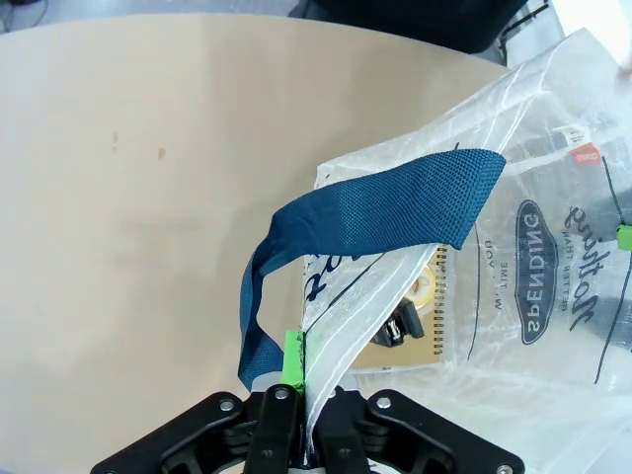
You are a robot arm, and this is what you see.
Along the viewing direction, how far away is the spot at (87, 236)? 13.0 in.
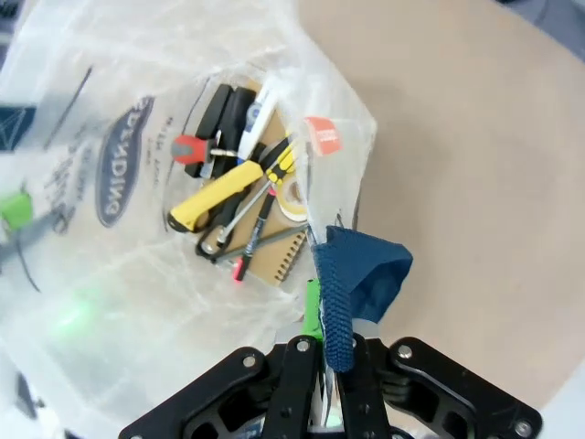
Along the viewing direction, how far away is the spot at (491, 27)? 11.6 in.
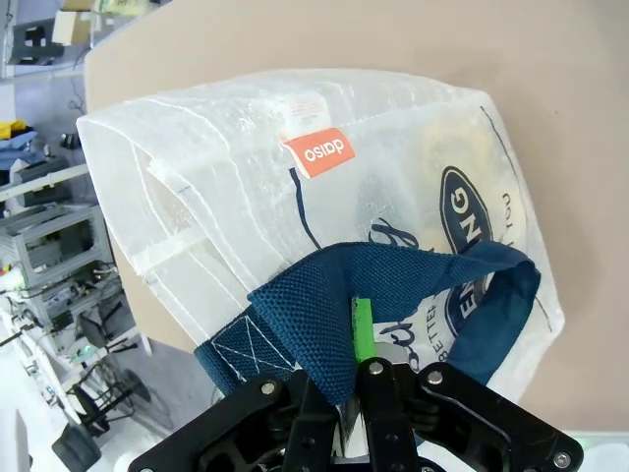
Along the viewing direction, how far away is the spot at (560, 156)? 11.0 in.
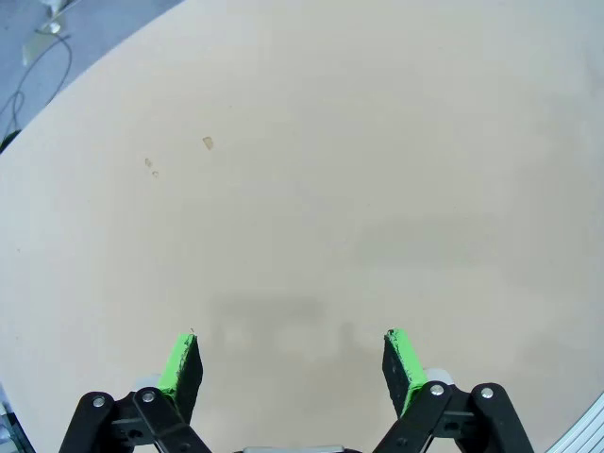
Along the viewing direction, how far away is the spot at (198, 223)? 10.5 in.
